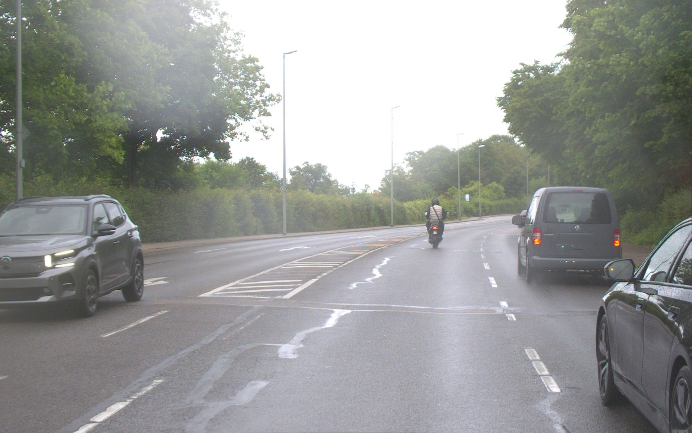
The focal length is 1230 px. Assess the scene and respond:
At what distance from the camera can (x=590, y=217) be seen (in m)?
22.2

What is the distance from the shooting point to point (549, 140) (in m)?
70.6

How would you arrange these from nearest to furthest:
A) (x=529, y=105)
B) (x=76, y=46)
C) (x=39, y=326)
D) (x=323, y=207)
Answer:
(x=39, y=326) < (x=76, y=46) < (x=529, y=105) < (x=323, y=207)

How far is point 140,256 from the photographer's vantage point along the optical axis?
15.9 meters

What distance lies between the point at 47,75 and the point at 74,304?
2525 cm

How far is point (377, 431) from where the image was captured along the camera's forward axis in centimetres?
836

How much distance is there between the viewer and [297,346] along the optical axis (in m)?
13.0

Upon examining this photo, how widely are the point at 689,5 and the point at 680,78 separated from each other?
3671mm

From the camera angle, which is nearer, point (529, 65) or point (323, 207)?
point (529, 65)

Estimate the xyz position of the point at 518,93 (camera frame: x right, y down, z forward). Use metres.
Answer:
(10.24, -6.87, 72.35)

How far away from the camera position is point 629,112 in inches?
1580

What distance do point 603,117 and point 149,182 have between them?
19.2 metres

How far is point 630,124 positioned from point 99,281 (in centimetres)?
2546

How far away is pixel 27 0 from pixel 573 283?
68.3 feet

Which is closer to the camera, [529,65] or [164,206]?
[164,206]

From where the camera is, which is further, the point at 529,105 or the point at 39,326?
the point at 529,105

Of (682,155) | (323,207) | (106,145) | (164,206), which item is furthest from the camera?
(323,207)

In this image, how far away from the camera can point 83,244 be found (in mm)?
15926

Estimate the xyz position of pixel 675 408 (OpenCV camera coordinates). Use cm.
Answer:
(137, 81, 511)

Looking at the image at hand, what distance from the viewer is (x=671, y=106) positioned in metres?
34.9

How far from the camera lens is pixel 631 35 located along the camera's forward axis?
3843 centimetres

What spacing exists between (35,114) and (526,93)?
1569 inches

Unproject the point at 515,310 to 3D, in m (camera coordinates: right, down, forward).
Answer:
(2.49, 1.41, 17.88)
